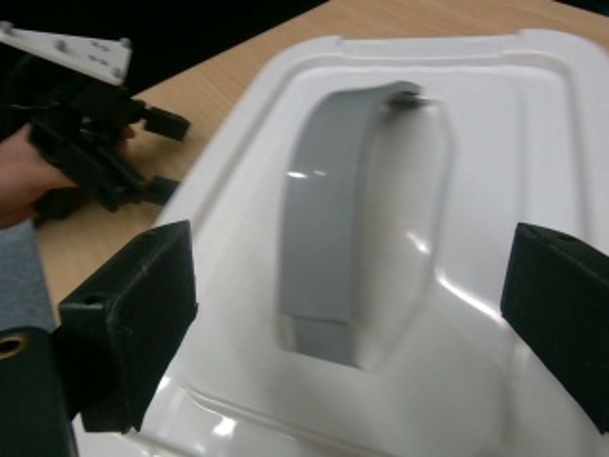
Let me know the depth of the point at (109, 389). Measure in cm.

about 6.8 centimetres

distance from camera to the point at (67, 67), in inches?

about 11.7 inches

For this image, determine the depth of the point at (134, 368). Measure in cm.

about 7.1 centimetres

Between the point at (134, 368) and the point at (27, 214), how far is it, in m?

about 0.369 metres

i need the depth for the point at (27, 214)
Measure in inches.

about 14.5 inches

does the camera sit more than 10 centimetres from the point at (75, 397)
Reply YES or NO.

NO

